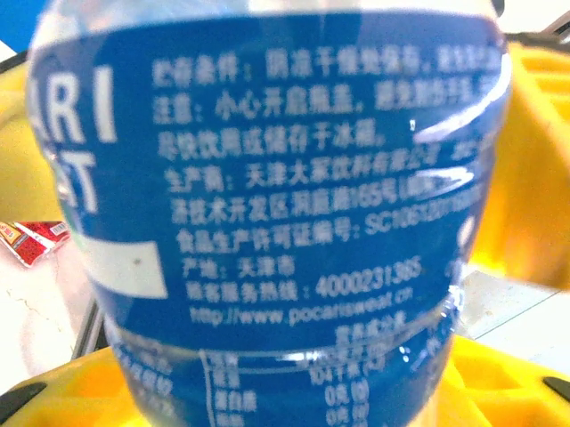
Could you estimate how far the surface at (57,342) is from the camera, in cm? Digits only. 41
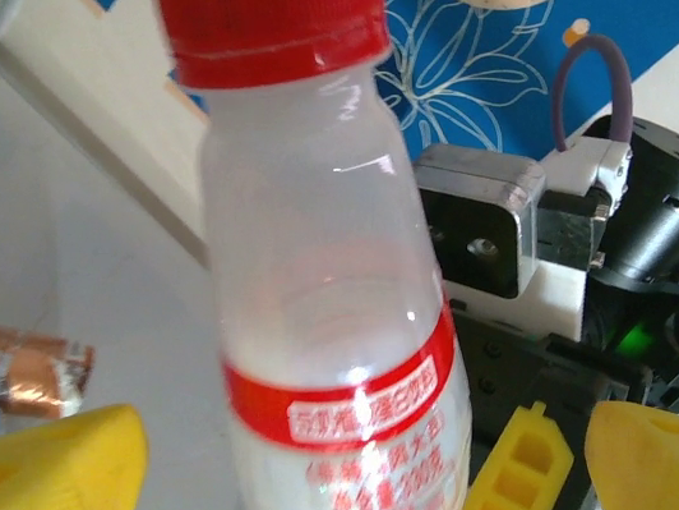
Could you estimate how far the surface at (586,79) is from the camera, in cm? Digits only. 55
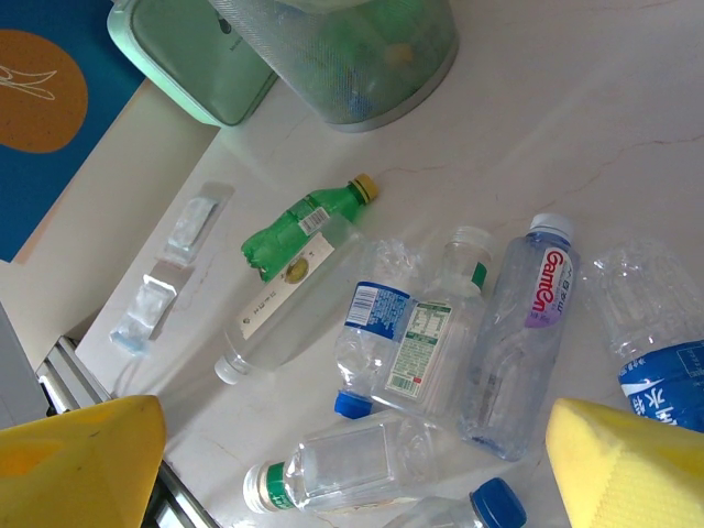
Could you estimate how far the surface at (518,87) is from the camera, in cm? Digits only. 46
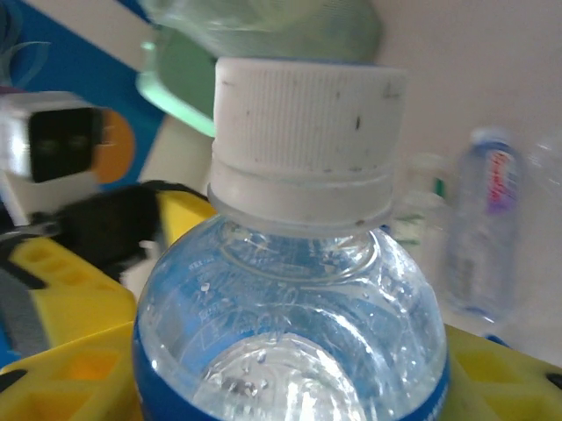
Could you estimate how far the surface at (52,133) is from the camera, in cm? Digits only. 18
